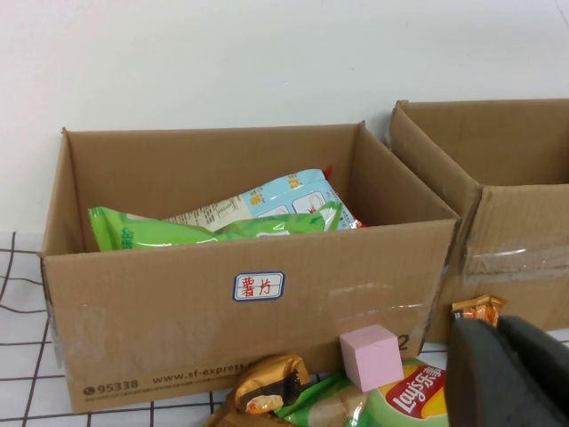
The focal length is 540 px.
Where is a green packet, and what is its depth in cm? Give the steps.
Position in the image: (117, 230)
Opposite edges: (93, 229), (338, 224)
Size in pixels = sqrt((338 - 93)**2 + (229 - 224)**2) = 245 px
True size ~ 20.0 cm
Distance = focal length * true size / size in pixels = 540 * 20.0 / 245 = 44.1 cm
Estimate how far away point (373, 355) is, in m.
0.431
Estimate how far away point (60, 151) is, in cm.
48.6
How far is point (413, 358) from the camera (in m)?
0.492
